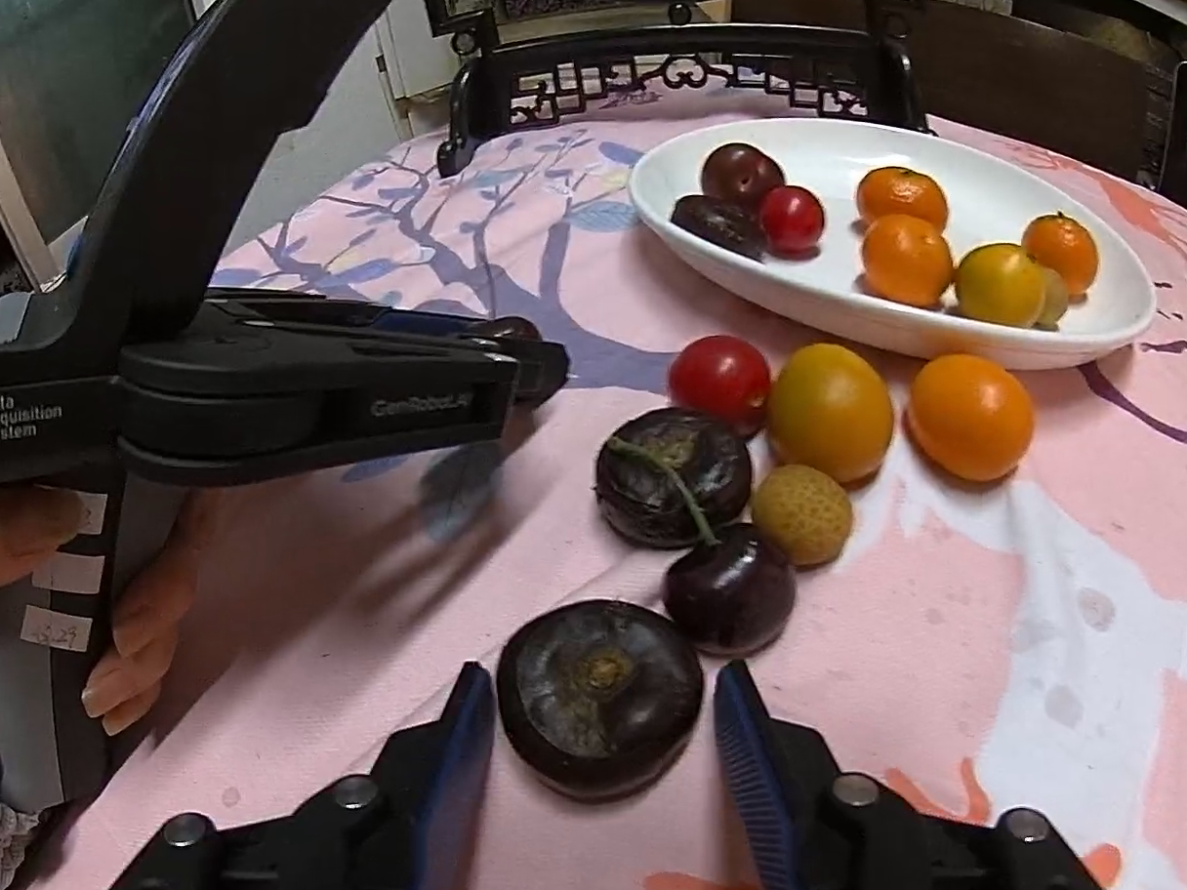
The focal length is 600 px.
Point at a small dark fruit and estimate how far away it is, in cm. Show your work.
Position in the image: (595, 682)
Edge pixels: (525, 625), (672, 762)
Apparent size = √((672 − 525)² + (762 − 625)²) = 201 px
Physical size ≈ 4.0 cm
Depth = focal length × physical size ÷ apparent size = 600 × 4.0 ÷ 201 = 11.9 cm
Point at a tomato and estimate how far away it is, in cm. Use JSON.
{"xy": [791, 216], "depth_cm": 21.7}
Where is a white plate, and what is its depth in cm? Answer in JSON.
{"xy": [823, 154], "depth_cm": 30.0}
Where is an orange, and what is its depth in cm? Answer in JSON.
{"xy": [969, 414], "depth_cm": 14.1}
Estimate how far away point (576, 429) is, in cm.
18.9
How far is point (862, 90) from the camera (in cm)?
36.7
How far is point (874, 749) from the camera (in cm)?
11.5
